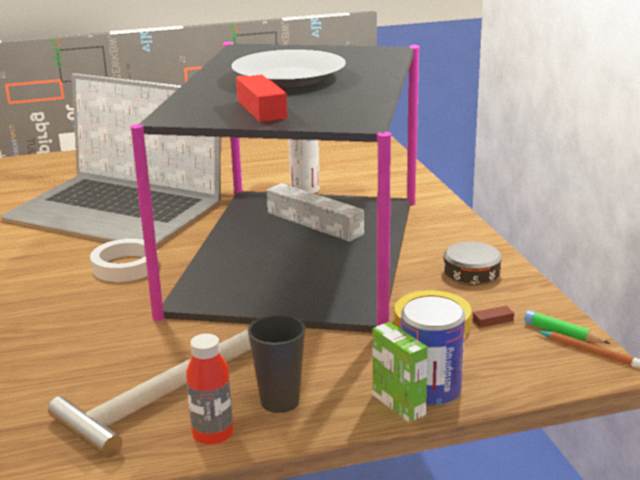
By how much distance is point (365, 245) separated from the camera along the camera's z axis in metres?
1.464

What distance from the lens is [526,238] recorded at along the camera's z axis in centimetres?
202.5

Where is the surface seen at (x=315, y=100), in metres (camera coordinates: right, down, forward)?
(-0.006, -0.189, 1.256)

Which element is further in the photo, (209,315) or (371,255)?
(371,255)

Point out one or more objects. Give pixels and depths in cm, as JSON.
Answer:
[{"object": "can", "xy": [472, 263], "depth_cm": 134.6}, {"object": "block", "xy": [493, 316], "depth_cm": 125.0}]

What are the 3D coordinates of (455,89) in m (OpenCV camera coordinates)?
(0.666, -0.740, 4.551)

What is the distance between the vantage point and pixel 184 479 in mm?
985

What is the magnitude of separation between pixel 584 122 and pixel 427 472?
0.789 metres

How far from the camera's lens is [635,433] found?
1699 millimetres

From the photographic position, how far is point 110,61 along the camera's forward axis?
6.208ft

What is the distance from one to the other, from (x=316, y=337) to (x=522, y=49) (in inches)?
38.07

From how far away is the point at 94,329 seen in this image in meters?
1.268

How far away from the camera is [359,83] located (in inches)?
52.28

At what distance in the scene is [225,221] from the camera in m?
1.562

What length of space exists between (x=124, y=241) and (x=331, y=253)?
330 mm

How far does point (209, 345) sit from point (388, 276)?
0.977 feet

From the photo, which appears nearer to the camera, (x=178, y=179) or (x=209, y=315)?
(x=209, y=315)

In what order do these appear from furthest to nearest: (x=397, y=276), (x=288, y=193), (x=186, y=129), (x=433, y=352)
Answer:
(x=288, y=193) → (x=397, y=276) → (x=186, y=129) → (x=433, y=352)
